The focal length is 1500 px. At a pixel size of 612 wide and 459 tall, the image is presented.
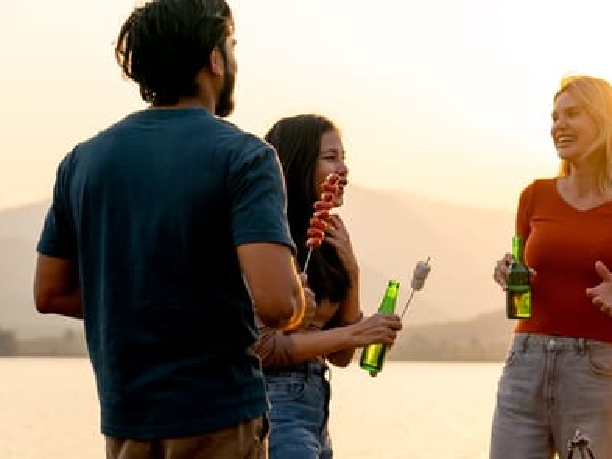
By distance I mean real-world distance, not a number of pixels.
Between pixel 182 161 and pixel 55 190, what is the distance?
53 centimetres

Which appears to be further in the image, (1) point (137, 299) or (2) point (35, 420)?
(2) point (35, 420)

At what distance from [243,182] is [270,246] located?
0.54ft

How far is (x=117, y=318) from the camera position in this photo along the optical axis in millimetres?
3715

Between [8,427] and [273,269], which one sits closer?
[273,269]

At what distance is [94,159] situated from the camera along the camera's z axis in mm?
3746

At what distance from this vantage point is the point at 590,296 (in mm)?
6051

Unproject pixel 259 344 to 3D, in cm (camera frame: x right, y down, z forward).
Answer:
(-16, 39, 505)

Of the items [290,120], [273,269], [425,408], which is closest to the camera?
[273,269]

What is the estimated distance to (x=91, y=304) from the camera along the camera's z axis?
3.84 m

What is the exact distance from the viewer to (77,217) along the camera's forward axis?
12.5 ft

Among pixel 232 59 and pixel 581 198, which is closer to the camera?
pixel 232 59

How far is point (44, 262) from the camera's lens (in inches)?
158

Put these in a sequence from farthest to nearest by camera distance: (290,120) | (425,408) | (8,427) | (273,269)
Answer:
(425,408), (8,427), (290,120), (273,269)

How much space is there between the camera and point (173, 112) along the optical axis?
374 cm

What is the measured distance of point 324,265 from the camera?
538cm

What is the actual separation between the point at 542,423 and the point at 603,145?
120 centimetres

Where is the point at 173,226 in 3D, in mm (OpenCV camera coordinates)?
(-313, -7, 3602)

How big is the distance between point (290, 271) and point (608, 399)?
112 inches

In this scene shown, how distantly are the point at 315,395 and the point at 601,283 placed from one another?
1.41 meters

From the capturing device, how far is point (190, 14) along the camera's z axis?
376 cm

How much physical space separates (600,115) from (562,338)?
94cm

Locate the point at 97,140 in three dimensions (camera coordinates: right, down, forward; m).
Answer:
(-0.52, -0.22, 3.79)
